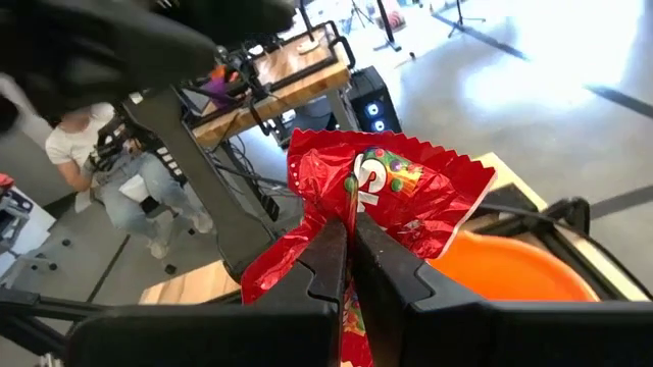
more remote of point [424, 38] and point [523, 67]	point [424, 38]
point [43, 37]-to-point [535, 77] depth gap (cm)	216.9
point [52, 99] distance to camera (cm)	12.6
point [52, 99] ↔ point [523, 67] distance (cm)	294.8
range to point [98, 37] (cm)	11.3
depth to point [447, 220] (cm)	11.2
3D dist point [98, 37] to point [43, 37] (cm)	2.2
